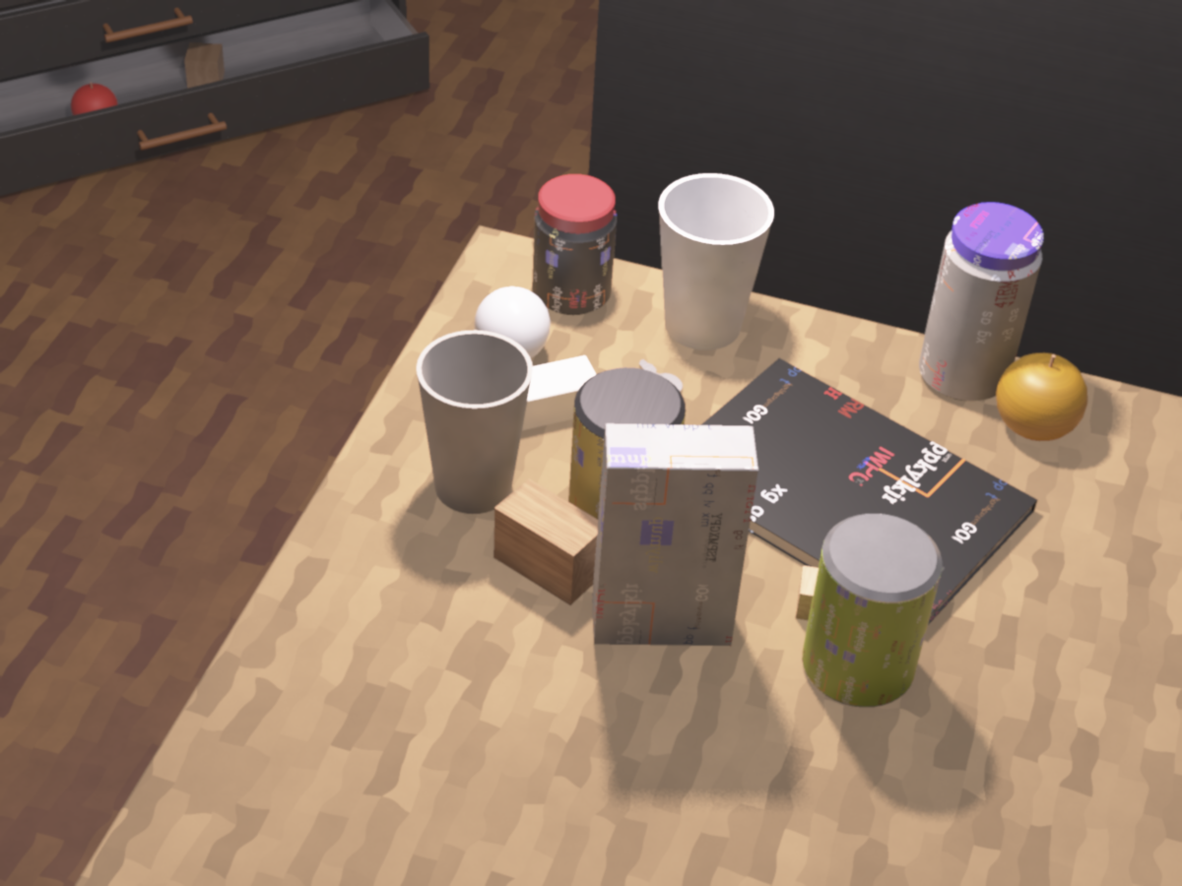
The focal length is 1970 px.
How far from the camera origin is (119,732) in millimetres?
2047

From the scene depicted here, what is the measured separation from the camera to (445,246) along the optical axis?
2.654 metres

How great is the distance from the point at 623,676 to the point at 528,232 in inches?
58.33

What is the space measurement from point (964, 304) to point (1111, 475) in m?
0.166

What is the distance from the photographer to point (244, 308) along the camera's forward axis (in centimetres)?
254.1

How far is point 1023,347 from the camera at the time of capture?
1.948 meters

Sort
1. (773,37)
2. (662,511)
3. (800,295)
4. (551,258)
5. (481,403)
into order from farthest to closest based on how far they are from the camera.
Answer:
1. (800,295)
2. (773,37)
3. (551,258)
4. (481,403)
5. (662,511)

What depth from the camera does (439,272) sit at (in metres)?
2.614

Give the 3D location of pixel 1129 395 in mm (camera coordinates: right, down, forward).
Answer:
(408, -36, 1494)

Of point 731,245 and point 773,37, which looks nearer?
point 731,245

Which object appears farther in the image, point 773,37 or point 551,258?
point 773,37

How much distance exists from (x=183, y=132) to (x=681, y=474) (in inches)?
66.84

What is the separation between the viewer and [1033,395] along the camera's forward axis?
4.634 feet

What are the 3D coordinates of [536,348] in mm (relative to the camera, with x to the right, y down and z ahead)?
(-41, -70, 1461)

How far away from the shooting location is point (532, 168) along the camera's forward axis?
2.790 m

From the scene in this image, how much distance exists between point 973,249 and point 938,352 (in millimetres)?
101

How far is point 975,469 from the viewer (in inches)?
55.51
